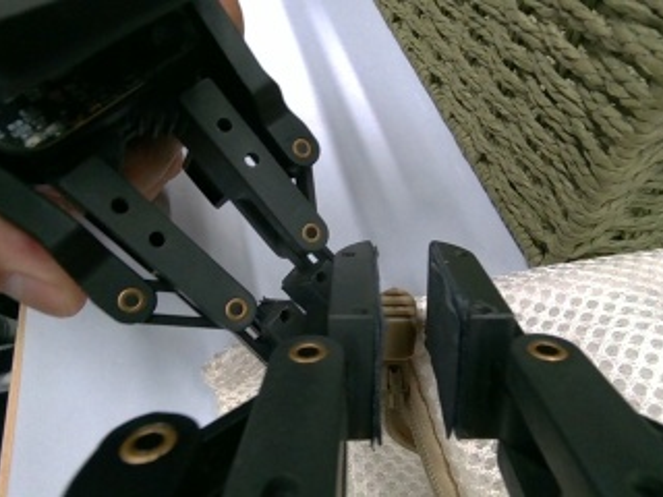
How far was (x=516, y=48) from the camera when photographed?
14.1 centimetres

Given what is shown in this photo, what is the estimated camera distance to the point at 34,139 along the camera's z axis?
3.08 inches

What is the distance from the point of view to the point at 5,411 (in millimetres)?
201

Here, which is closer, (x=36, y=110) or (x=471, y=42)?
(x=36, y=110)

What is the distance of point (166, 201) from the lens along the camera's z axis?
20.0 centimetres

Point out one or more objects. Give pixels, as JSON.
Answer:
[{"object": "tan drawstring cord", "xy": [402, 396]}]

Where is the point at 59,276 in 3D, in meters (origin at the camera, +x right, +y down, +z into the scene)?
(-0.056, 0.006, 0.097)

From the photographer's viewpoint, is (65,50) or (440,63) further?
(440,63)

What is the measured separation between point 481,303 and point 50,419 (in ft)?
0.483

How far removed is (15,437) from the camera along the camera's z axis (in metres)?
0.151

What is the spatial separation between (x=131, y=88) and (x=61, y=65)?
17 millimetres

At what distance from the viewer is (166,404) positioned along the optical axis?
0.499 ft

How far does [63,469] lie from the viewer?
0.144 meters

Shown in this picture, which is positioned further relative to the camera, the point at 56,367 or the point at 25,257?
the point at 56,367

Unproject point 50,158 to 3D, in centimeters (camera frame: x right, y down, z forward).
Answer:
(-4.9, -1.6, 8.2)

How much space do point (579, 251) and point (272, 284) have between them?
109 millimetres

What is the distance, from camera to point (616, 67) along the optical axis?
0.103 m

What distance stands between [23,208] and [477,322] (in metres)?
0.079
